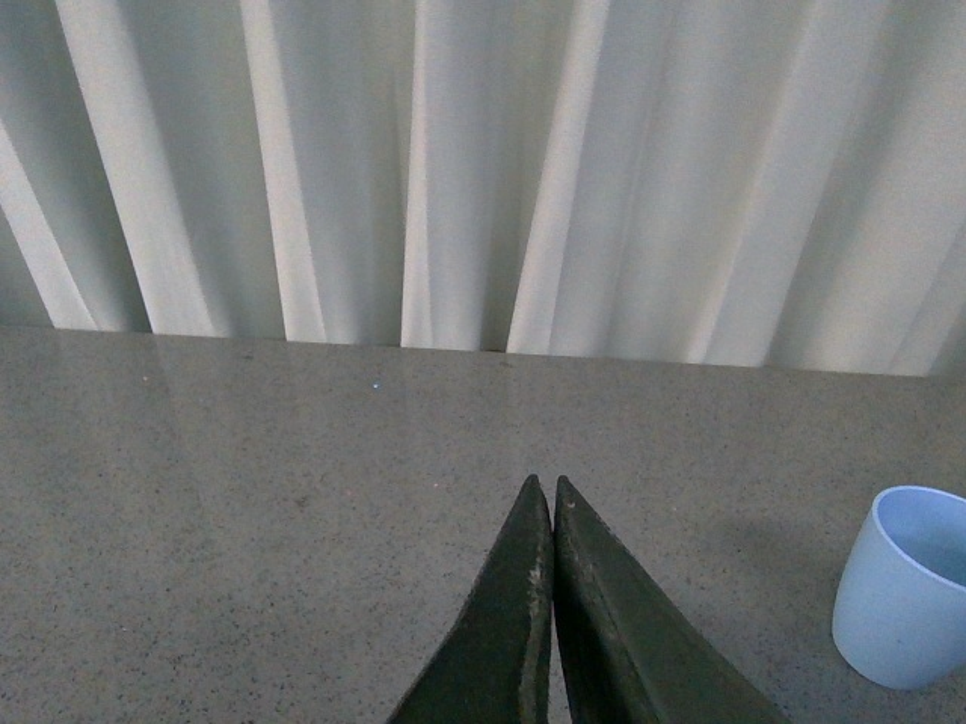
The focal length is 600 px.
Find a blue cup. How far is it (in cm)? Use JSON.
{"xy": [906, 585], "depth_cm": 31.0}
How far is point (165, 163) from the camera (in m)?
0.561
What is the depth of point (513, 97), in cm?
54.7
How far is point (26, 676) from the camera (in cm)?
33.6
